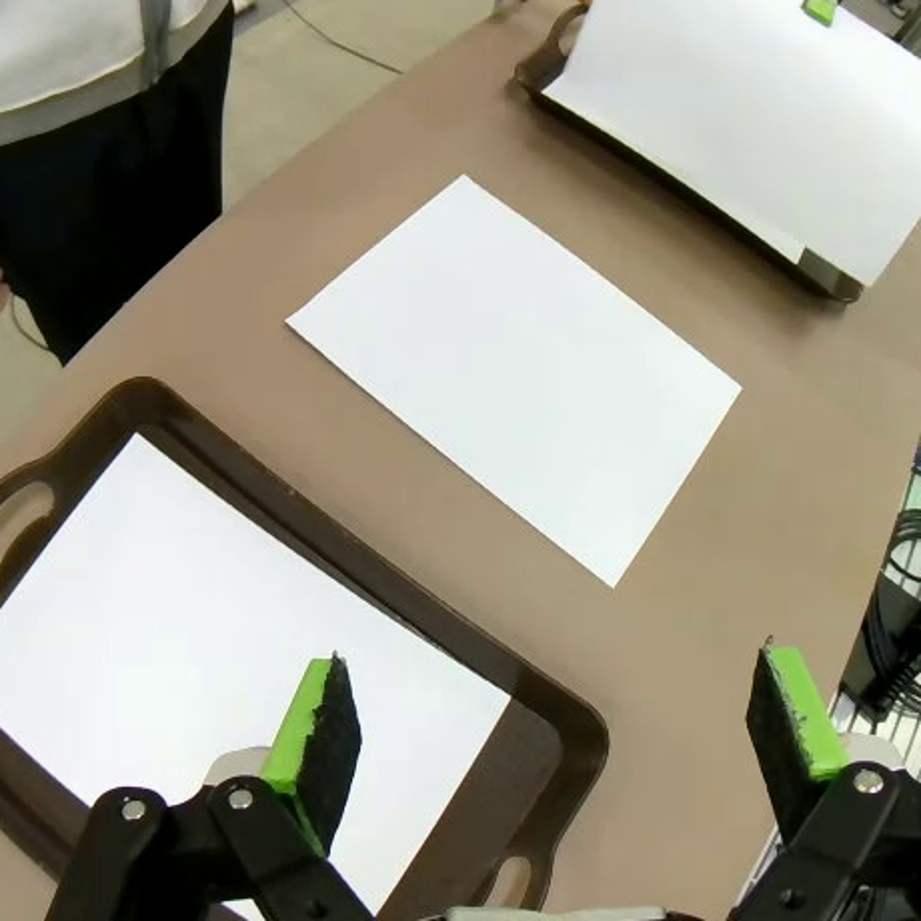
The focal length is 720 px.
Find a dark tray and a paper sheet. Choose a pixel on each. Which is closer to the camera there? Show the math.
Dark tray: at (511, 809), depth ~ 40.7 cm
Paper sheet: at (543, 381), depth ~ 53.0 cm
Depths: 40.7 < 53.0
Closer to the camera: dark tray
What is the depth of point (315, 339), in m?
0.49
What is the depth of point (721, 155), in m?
0.56
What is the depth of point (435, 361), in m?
0.51
